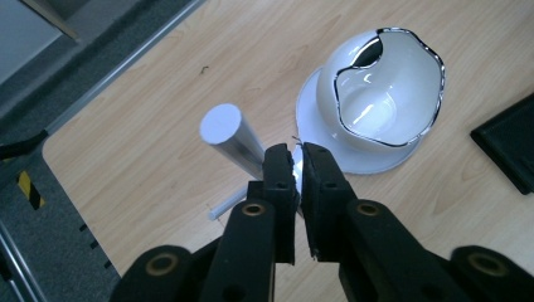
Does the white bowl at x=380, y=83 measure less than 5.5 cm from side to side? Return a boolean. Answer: False
